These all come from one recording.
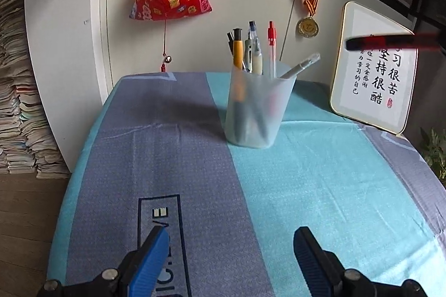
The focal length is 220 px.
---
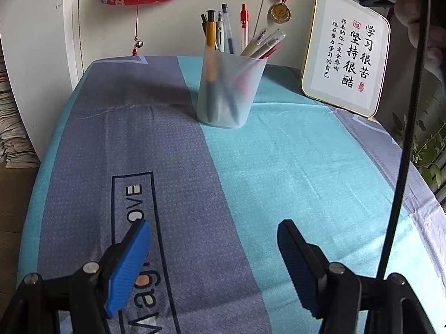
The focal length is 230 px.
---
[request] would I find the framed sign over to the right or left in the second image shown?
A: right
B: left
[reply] A
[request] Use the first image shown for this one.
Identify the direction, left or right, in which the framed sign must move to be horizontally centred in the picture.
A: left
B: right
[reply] A
